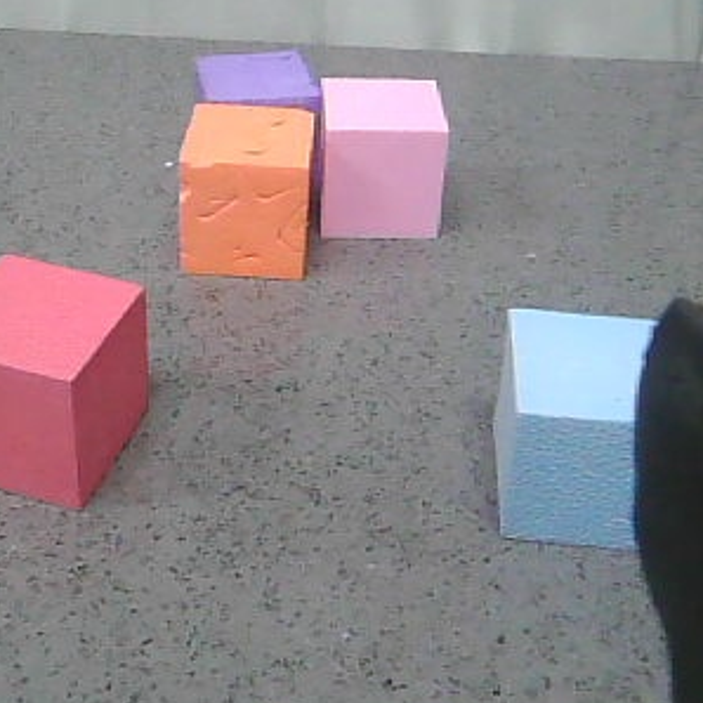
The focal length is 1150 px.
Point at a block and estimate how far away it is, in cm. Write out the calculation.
Position in the image: (41, 347)
Endpoints: (6, 489), (58, 266)
Span in pixels = √((58 − 6)² + (489 − 266)²) = 229 px
Physical span ≈ 8.3 cm
Distance = focal length × physical span ÷ span in pixels = 1150 × 8.3 ÷ 229 = 41.7 cm
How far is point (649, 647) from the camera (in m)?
0.380
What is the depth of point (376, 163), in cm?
56.4
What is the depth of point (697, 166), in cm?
66.7
